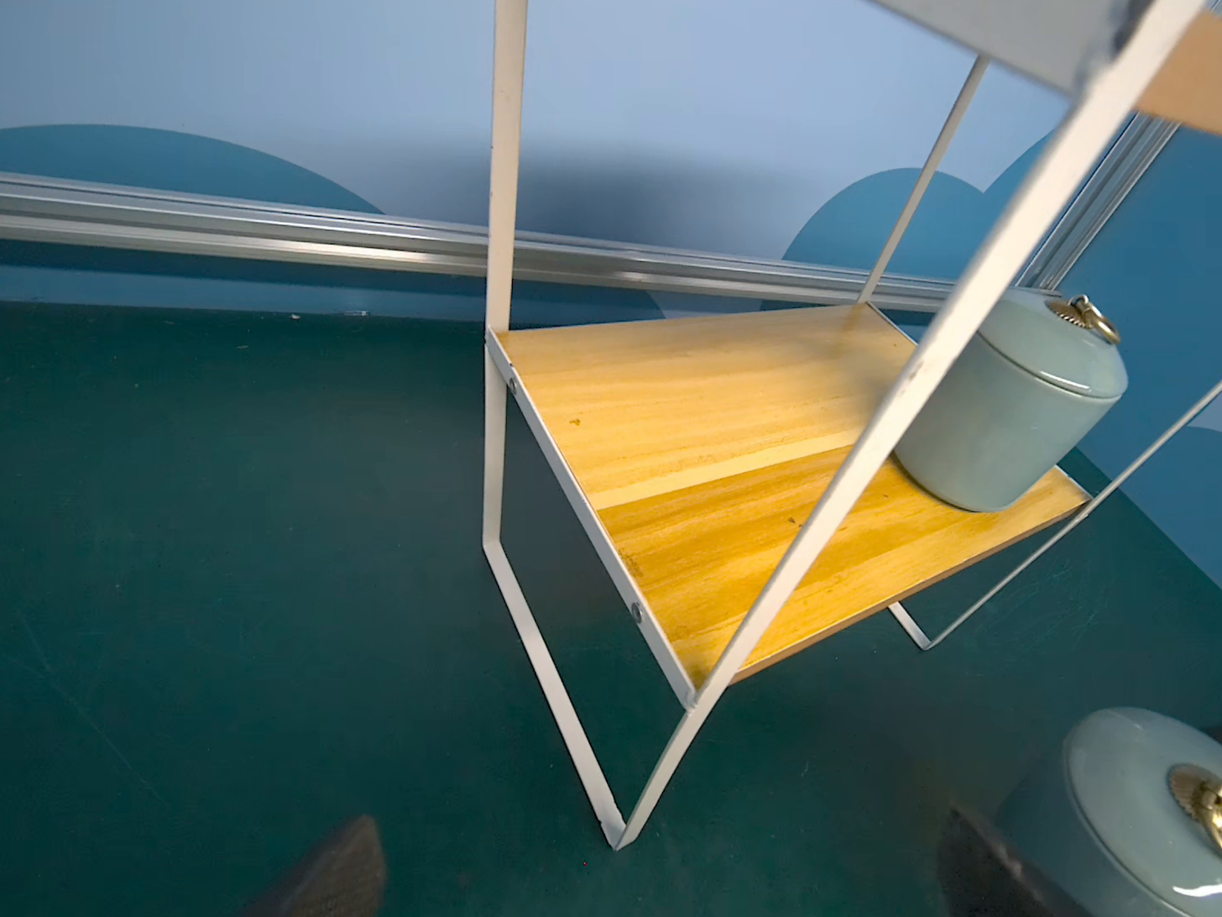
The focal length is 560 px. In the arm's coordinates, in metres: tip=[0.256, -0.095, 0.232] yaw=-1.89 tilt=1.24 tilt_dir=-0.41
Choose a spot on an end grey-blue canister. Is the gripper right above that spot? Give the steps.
End grey-blue canister: at (1034, 381)
Going straight down, the gripper lands: below the picture
Error right in the picture ≈ 0.157 m
Error up in the picture ≈ 0.159 m
Picture right, in the arm's axes = (cos(yaw), sin(yaw)) = (cos(-1.89), sin(-1.89)) = (-0.314, -0.949)
Picture up, in the arm's axes = (-sin(yaw), cos(yaw)) = (0.949, -0.314)
Move = error right × picture right + error up × picture up = 0.157 × (-0.314, -0.949) + 0.159 × (0.949, -0.314) = (0.102, -0.199) m
New position = tip + move = (0.256, -0.095) + (0.102, -0.199) = (0.358, -0.294) m
Length of the move = √(0.102² + (-0.199)²) = 0.224 m
Lined up (within 0.02 m)? 0.224 ≥ 0.02, so no
